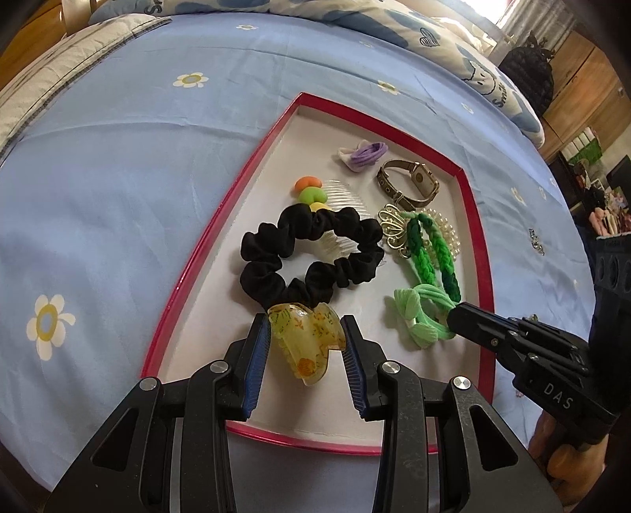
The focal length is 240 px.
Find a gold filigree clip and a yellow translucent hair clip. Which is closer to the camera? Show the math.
Gold filigree clip: pixel (391, 225), depth: about 18.6 cm
Yellow translucent hair clip: pixel (306, 343), depth: about 10.8 cm
Compare the depths: 10.8 < 18.6
Closer to the camera: yellow translucent hair clip
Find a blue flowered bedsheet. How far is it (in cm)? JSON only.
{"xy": [118, 178], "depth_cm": 14.7}
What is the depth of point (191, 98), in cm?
20.6
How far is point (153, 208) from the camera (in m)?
0.145
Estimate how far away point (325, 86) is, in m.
0.274
